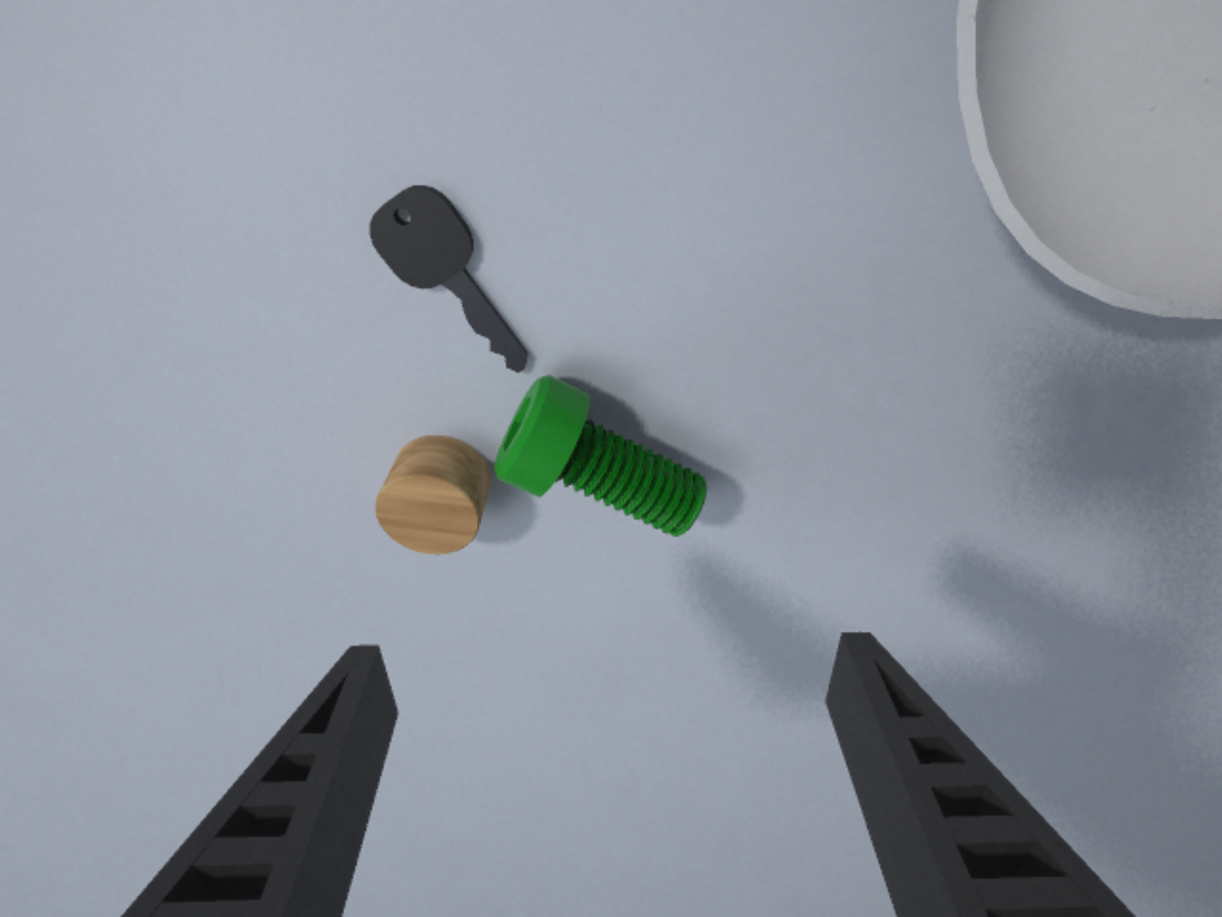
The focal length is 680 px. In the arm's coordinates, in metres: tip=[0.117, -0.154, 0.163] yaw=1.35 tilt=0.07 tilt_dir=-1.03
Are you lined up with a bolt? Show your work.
Bolt: at (594, 461)
Where the gripper would land: (620, 400)
Gap right in the image ≈ -0.007 m
Gap up in the image ≈ -0.006 m
Image right, in the arm's axes = (cos(yaw), sin(yaw)) = (cos(1.35), sin(1.35)) = (0.219, 0.976)
Image up, in the arm's axes = (-sin(yaw), cos(yaw)) = (-0.976, 0.219)
Move = gap right * image right + gap up * image up = -0.007 * (0.219, 0.976) + (-0.006) * (-0.976, 0.219) = (0.004, -0.008) m
New position = tip + move = (0.117, -0.154) + (0.004, -0.008) = (0.121, -0.162) m
Length of the move = sqrt(0.004^2 + (-0.008)^2) = 0.009 m
Lined up (within 0.02 m)? 0.009 < 0.02, so yes
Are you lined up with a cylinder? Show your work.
Cylinder: at (434, 495)
Where the gripper would land: (620, 400)
Gap right in the image ≈ -0.052 m
Gap up in the image ≈ -0.019 m
Image right, in the arm's axes = (cos(yaw), sin(yaw)) = (cos(1.35), sin(1.35)) = (0.219, 0.976)
Image up, in the arm's axes = (-sin(yaw), cos(yaw)) = (-0.976, 0.219)
Move = gap right * image right + gap up * image up = -0.052 * (0.219, 0.976) + (-0.019) * (-0.976, 0.219) = (0.007, -0.055) m
New position = tip + move = (0.117, -0.154) + (0.007, -0.055) = (0.124, -0.209) m
Length of the move = sqrt(0.007^2 + (-0.055)^2) = 0.055 m
Lined up (within 0.02 m)? 0.055 >= 0.02, so no
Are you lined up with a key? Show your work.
Key: at (440, 260)
Where the gripper would land: (620, 400)
Gap right in the image ≈ -0.044 m
Gap up in the image ≈ 0.041 m
Image right, in the arm's axes = (cos(yaw), sin(yaw)) = (cos(1.35), sin(1.35)) = (0.219, 0.976)
Image up, in the arm's axes = (-sin(yaw), cos(yaw)) = (-0.976, 0.219)
Move = gap right * image right + gap up * image up = -0.044 * (0.219, 0.976) + 0.041 * (-0.976, 0.219) = (-0.050, -0.034) m
New position = tip + move = (0.117, -0.154) + (-0.050, -0.034) = (0.067, -0.188) m
Length of the move = sqrt((-0.050)^2 + (-0.034)^2) = 0.060 m
Lined up (within 0.02 m)? 0.060 >= 0.02, so no
